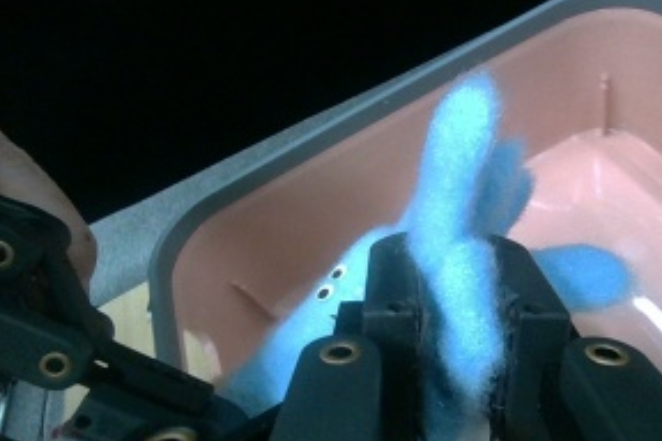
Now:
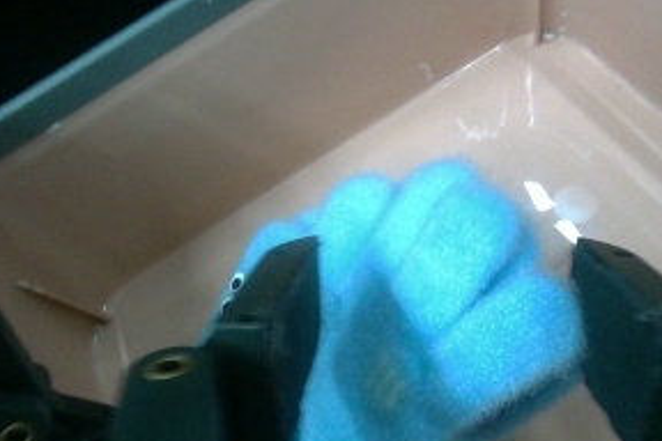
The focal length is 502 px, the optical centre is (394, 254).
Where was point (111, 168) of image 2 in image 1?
[302, 208]
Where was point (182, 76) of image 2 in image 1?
[360, 149]
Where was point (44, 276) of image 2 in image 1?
[244, 281]
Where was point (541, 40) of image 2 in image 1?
[607, 132]
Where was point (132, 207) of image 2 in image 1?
[307, 237]
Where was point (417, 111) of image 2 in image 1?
hidden
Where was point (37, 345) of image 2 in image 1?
[237, 327]
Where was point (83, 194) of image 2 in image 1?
[281, 224]
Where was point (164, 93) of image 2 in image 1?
[346, 159]
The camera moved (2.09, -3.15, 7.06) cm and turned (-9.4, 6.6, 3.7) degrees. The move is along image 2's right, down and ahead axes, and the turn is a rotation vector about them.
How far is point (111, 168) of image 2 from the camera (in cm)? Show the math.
Same point in image 1: (302, 208)
Lens distortion: small
With the camera's turn undone = (302, 208) rotated by (9.4, -6.6, -3.7) degrees = (231, 129)
Disparity in x = 231 - 111 = 120 px
Pixels from centre = 231 - 394 = -163 px
Depth = (focal length * move right - pixels from centre * move ahead) / disparity = (502 * 2.09 - (-163) * 7.06) / 120 = (1049.18 - (-1150.78)) / 120 = 2199.96 / 120 = 18.3 cm
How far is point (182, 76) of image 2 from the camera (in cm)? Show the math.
Same point in image 1: (360, 149)
Lens distortion: small
With the camera's turn undone = (360, 149) rotated by (9.4, -6.6, -3.7) degrees = (288, 61)
Disparity in x = 288 - 182 = 106 px
Pixels from centre = 288 - 394 = -106 px
Depth = (focal length * move right - pixels from centre * move ahead) / disparity = (502 * 2.09 - (-106) * 7.06) / 106 = (1049.18 - (-748.36)) / 106 = 1797.54 / 106 = 17.0 cm
